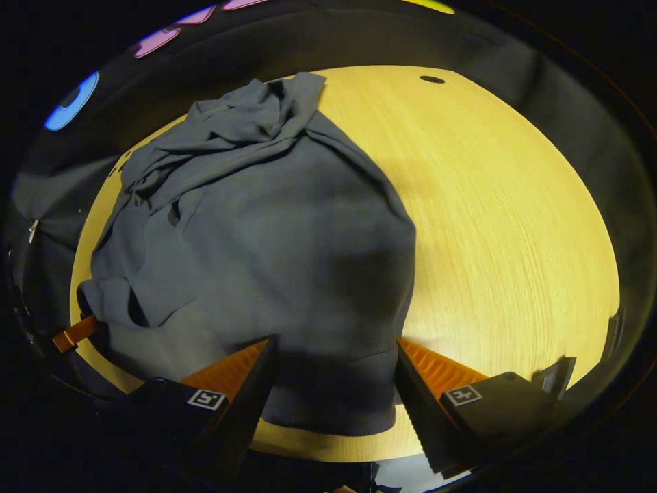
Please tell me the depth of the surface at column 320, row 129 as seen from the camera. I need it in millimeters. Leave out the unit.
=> 221
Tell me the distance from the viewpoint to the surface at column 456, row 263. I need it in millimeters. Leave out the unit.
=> 151
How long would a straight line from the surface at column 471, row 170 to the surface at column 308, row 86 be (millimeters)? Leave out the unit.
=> 285
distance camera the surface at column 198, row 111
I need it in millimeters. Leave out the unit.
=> 359
